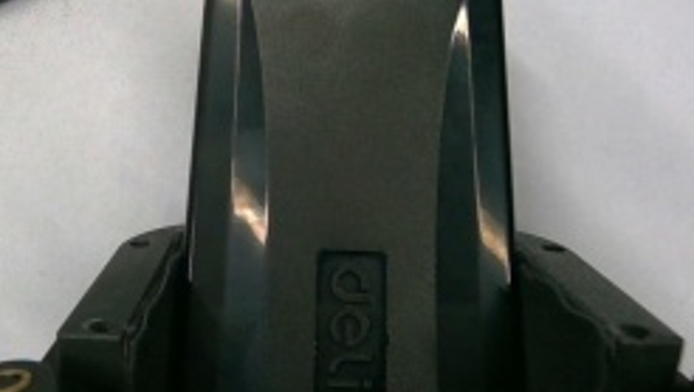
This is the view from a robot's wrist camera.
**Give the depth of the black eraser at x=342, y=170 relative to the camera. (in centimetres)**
8.0 cm

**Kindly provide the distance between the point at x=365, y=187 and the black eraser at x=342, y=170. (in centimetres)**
0.4 cm

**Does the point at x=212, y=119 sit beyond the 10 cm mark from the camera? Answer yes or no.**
no

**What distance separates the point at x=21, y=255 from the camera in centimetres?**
10.8 cm

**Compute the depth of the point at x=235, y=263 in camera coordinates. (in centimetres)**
7.6 cm

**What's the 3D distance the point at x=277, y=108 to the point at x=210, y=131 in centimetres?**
0.9 cm

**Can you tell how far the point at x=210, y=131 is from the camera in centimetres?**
8.1 cm

